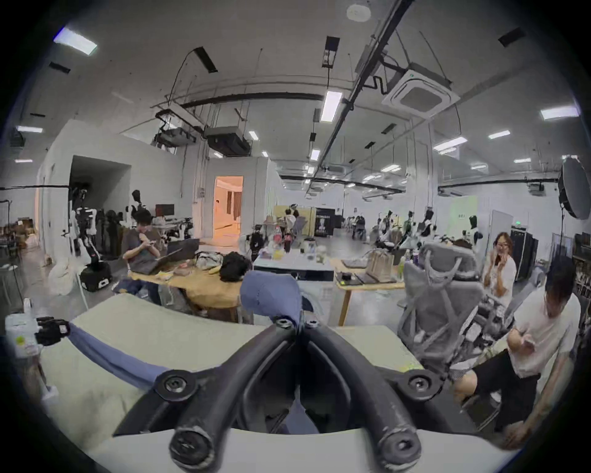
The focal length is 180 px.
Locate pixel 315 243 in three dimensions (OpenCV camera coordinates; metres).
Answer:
(0.159, 0.055, 1.357)

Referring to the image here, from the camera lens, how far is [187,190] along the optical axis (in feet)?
16.804

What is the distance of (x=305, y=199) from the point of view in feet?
26.719

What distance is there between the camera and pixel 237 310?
126.9cm

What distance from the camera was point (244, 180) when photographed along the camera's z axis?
19.030 feet

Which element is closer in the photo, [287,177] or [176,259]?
[176,259]

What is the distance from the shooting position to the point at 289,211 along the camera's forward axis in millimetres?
6399

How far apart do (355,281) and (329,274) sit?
8.74 inches

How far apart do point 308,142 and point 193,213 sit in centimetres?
609.3

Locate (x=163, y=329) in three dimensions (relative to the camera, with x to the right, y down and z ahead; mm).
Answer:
(-738, 517, 701)

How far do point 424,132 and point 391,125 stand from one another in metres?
1.453

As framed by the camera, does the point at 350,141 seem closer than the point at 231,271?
No

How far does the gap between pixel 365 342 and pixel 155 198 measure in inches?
232.82

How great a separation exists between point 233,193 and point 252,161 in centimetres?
137.5

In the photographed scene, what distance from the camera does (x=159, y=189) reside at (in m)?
4.205

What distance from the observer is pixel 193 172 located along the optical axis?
5.084 metres

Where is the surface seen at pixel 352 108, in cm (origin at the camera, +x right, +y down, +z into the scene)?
(126.5, -283.0, 306.4)

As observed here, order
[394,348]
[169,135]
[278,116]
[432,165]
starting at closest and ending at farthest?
[394,348] → [169,135] → [432,165] → [278,116]

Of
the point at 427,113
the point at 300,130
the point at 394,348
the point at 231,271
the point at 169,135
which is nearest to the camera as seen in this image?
the point at 394,348

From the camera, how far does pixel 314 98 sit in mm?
2863

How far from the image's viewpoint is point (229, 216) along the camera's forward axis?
6167 millimetres

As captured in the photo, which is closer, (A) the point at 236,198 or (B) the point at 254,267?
(B) the point at 254,267

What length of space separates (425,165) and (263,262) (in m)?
6.743
